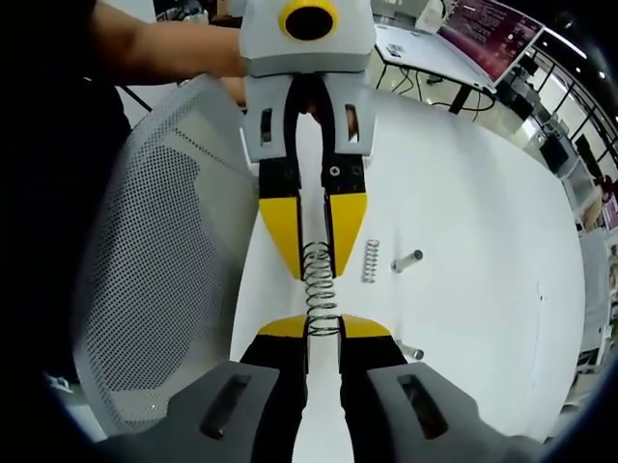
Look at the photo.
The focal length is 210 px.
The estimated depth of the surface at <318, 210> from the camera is 10.7 inches.
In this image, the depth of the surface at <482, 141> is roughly 14.7 inches.
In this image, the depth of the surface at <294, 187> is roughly 4.3 inches.
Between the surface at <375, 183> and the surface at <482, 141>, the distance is 15.6 inches.
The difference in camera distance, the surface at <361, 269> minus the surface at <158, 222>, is 3.0 inches.
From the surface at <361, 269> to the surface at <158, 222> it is 9.3 inches.
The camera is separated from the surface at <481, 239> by 10.3 inches.
